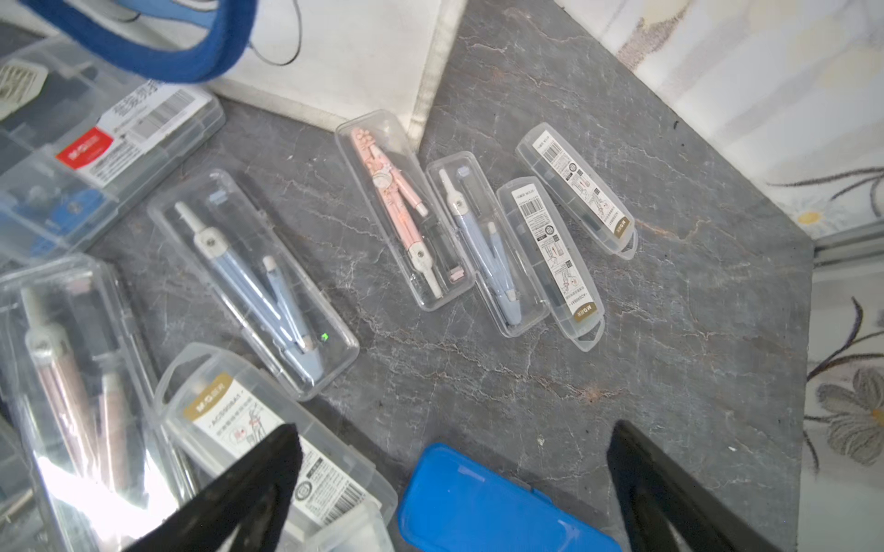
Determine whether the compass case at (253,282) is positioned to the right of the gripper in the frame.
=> No.
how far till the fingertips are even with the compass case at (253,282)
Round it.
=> 4 inches.
